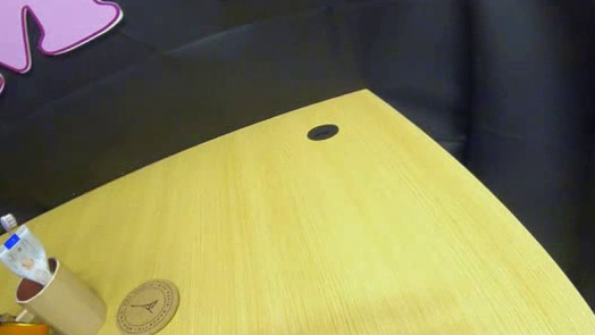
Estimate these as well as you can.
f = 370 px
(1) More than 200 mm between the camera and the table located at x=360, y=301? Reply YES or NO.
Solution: YES
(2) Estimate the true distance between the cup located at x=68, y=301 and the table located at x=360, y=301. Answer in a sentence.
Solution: In the real scene, the cup located at x=68, y=301 and the table located at x=360, y=301 are separated by 331 mm, point to point.
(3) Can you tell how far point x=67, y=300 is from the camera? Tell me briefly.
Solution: The camera is separated from point x=67, y=300 by 336 mm.
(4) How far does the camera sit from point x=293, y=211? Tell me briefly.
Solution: Point x=293, y=211 has a depth from the camera of 461 mm.
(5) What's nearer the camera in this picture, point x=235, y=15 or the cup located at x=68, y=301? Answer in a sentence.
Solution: Of point x=235, y=15 and the cup located at x=68, y=301, the shallower in depth is the cup located at x=68, y=301.
